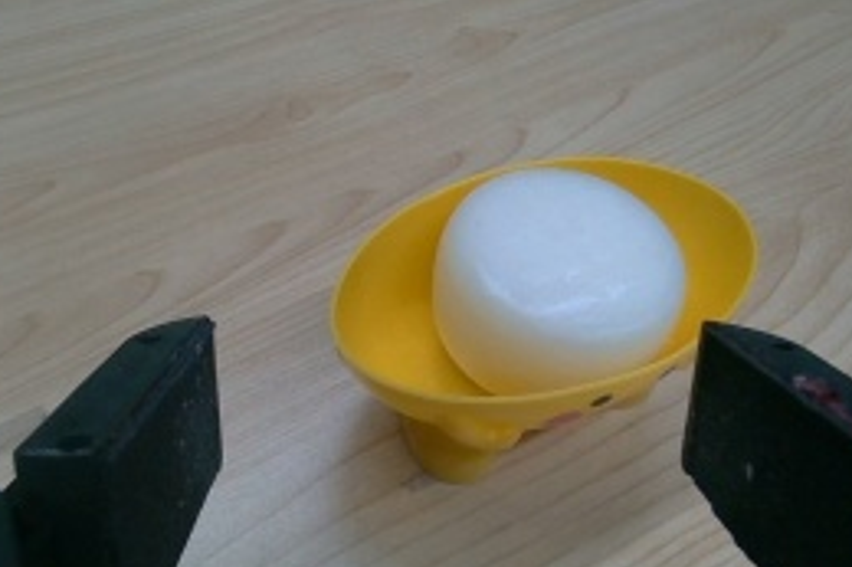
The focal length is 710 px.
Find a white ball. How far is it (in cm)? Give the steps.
Pixel: (558, 283)
Opposite edges: (434, 280), (683, 280)
Size in the image = 683 - 434 = 249 px
Real size ~ 6.4 cm
Distance from the camera = focal length * real size / size in the image = 710 * 6.4 / 249 = 18.2 cm
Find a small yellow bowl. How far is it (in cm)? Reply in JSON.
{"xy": [463, 421], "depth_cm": 17.2}
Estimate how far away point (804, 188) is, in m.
0.302
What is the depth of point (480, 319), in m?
0.179
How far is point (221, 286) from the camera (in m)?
0.249
